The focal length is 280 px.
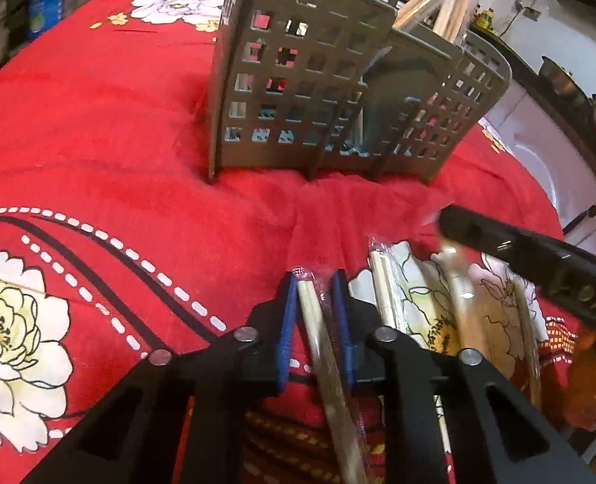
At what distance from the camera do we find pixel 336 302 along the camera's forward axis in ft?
0.328

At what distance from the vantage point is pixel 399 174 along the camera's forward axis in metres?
0.192

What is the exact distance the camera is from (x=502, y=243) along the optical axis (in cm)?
10.4

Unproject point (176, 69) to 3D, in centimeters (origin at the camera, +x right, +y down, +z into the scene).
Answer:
(-9.9, -13.4, 17.6)

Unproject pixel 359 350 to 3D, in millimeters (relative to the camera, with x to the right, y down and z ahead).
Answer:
(17, 31, 75)

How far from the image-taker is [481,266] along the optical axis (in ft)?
0.577

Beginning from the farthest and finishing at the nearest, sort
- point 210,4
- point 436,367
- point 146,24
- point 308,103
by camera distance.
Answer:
point 210,4, point 146,24, point 308,103, point 436,367

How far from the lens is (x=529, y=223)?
241mm

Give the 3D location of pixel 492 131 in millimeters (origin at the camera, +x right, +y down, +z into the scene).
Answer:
(354, -194, 386)

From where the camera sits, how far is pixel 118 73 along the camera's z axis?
0.152 meters

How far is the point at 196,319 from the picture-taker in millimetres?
100

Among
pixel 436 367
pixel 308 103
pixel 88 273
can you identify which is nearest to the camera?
pixel 436 367

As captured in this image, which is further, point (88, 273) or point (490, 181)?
point (490, 181)

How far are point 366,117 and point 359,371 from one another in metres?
0.130

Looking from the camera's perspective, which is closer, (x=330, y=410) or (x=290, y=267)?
(x=330, y=410)

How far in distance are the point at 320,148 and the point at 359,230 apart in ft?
0.162

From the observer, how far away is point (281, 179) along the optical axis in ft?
0.487

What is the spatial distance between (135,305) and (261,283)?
0.176 ft

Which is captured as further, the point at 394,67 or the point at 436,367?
the point at 394,67

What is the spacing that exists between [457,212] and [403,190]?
63 mm

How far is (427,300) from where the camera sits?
0.140 m

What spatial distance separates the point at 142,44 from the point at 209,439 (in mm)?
291

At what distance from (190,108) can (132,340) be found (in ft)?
0.467
